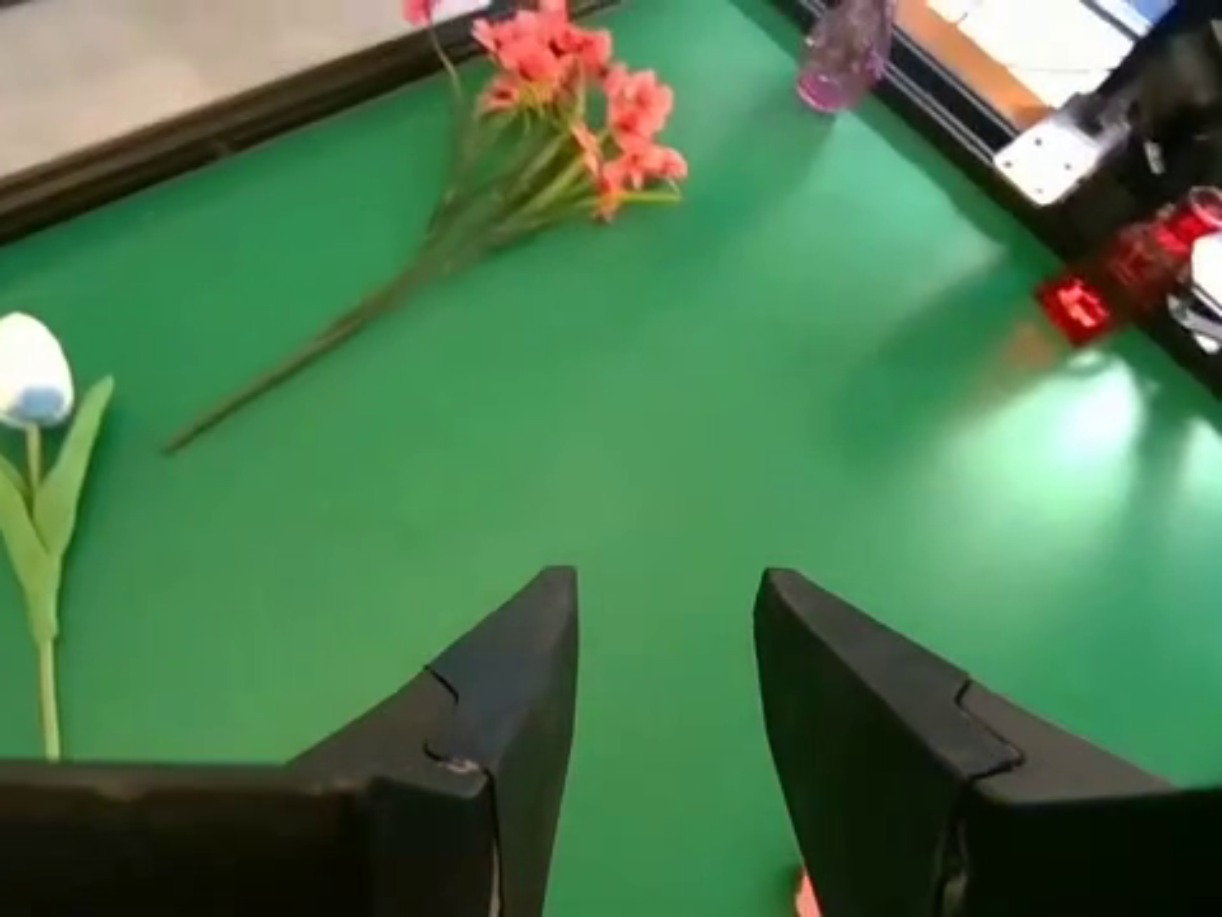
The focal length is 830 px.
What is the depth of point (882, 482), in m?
0.472
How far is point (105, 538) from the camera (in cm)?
33.9
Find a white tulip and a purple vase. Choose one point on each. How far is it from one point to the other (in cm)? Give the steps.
White tulip: at (26, 380), depth: about 34.5 cm
Purple vase: at (841, 62), depth: about 58.3 cm
Difference in the image plane: about 49.3 cm
Depth difference = 58.3 - 34.5 = 23.8 cm
Straight-line distance = sqrt(difference in the image plane^2 + depth difference^2) = sqrt(49.3^2 + 23.8^2) = 54.7 cm
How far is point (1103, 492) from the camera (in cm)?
51.8
